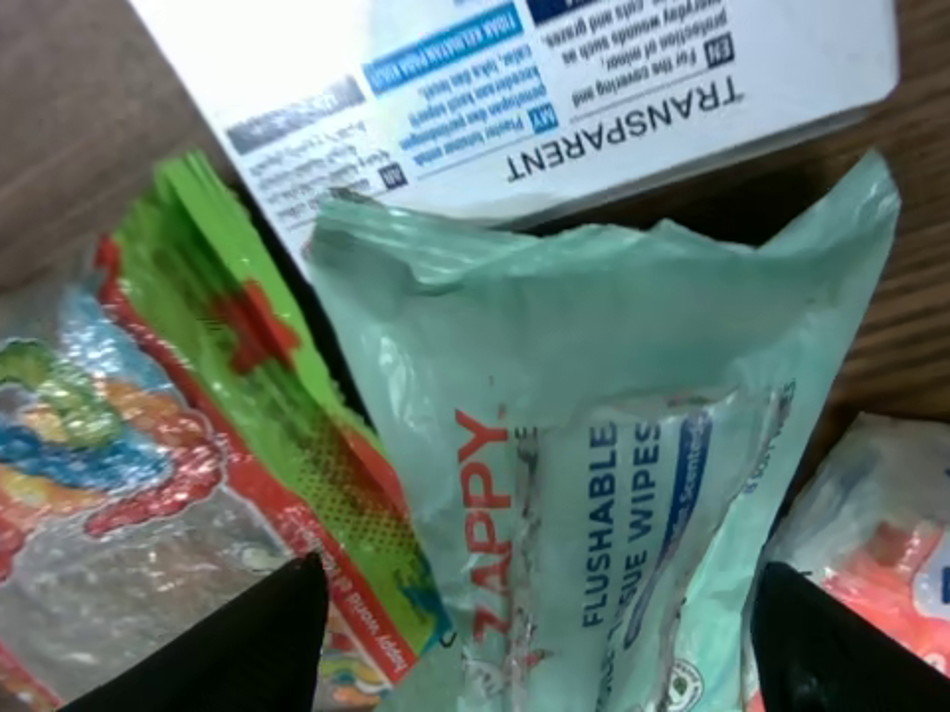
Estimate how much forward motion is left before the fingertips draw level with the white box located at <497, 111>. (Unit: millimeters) 12 mm
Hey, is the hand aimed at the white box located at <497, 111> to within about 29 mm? No
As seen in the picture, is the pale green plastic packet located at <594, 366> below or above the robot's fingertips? Above
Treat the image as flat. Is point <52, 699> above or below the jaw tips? Below
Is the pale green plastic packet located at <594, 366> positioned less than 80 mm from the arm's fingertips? Yes
